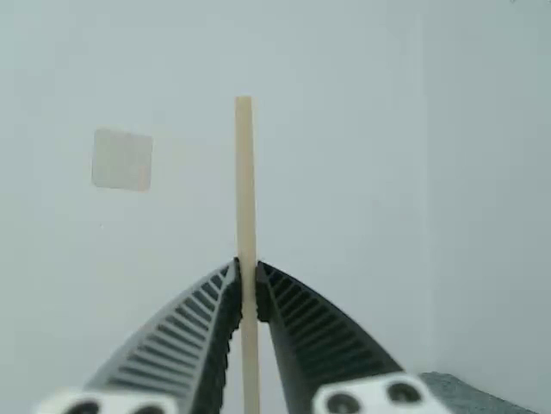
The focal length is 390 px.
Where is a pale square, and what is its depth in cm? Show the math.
Location: (121, 159)
Opposite edges: (119, 189), (124, 131)
Apparent size = sqrt((124 - 119)**2 + (189 - 131)**2) = 58 px
Actual size ~ 6.3 cm
Distance from the camera = focal length * actual size / apparent size = 390 * 6.3 / 58 = 42.4 cm
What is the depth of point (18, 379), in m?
0.358
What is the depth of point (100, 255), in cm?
40.3
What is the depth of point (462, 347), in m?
0.654
